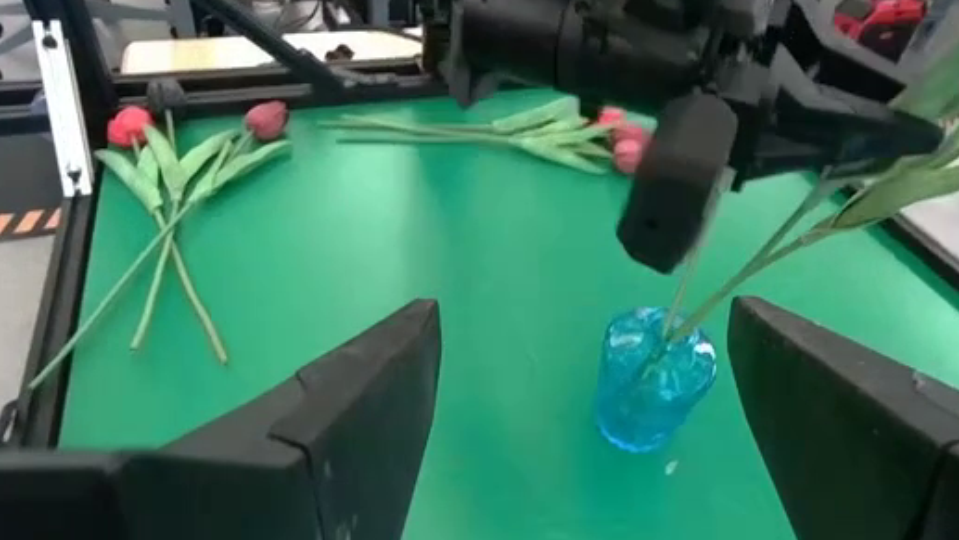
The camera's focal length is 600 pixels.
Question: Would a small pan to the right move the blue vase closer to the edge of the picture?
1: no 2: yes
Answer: 1: no

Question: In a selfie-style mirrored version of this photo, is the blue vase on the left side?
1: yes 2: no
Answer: 1: yes

